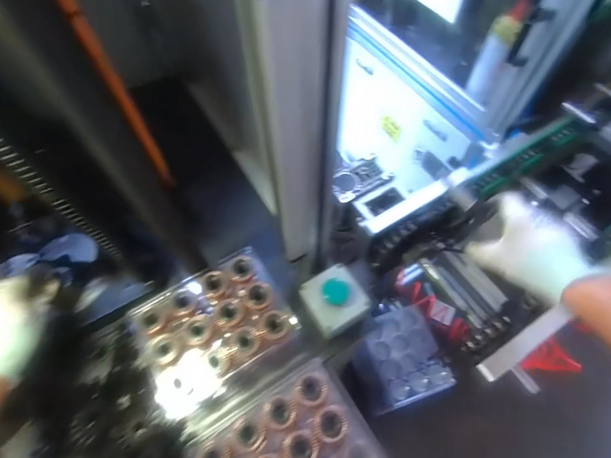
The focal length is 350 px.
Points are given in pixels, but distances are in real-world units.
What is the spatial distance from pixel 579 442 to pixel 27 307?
1430 mm

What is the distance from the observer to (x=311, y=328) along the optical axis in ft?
1.78

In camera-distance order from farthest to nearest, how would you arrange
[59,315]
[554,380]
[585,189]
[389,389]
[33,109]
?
[554,380]
[585,189]
[389,389]
[59,315]
[33,109]

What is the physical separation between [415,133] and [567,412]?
1002 millimetres

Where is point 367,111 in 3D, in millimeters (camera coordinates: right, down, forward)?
(212, -400, 1190)

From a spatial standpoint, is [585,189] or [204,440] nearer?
[204,440]

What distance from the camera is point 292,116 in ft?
0.92

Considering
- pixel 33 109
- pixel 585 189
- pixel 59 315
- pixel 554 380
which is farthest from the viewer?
pixel 554 380

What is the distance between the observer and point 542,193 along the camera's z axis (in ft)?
2.22

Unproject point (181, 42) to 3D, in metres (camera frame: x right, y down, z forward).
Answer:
(-0.275, -0.413, 0.777)

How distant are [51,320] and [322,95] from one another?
0.50 m

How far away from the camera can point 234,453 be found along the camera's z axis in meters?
0.42

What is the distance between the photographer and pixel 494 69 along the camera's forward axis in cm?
76.1

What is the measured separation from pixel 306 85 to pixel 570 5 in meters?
0.60

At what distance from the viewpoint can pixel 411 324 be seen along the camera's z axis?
85.7cm

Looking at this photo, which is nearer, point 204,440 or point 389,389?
point 204,440

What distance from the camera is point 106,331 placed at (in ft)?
1.78

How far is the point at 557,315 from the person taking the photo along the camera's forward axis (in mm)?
488

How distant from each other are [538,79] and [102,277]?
872 mm

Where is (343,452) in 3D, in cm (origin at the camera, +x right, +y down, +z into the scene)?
(4.7, 27.8, 43.5)

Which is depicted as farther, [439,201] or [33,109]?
[439,201]

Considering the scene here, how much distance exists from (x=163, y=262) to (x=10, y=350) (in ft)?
0.80

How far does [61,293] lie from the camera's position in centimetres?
50.9
